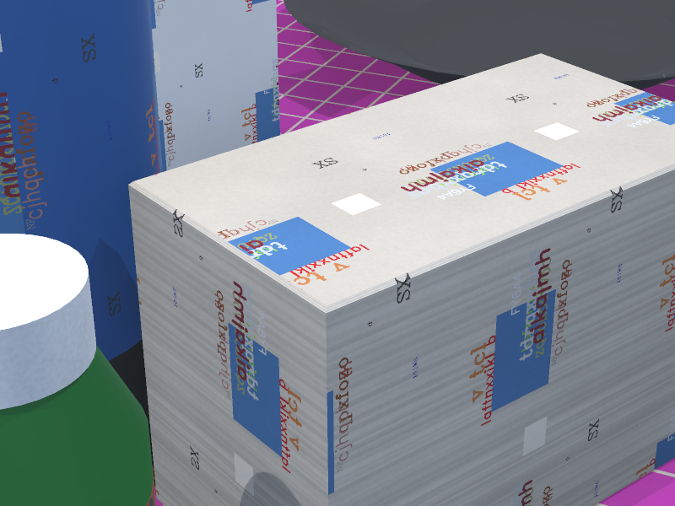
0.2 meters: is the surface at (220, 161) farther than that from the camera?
Yes.
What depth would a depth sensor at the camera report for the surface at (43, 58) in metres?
0.245 meters.
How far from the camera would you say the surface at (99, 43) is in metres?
0.253 meters.
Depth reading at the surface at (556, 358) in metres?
0.269 meters.
